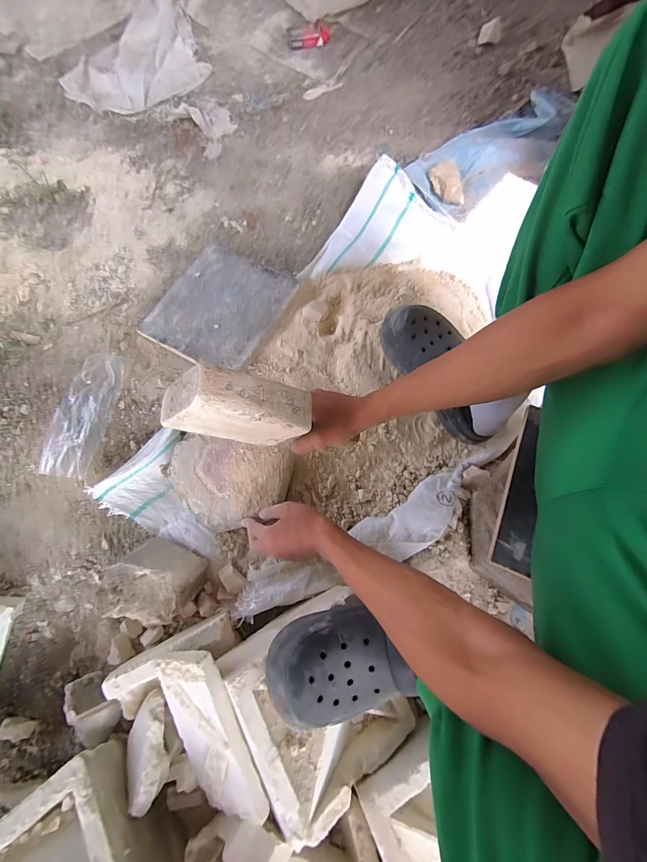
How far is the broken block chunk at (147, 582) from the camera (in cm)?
52.3
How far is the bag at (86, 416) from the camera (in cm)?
64.8
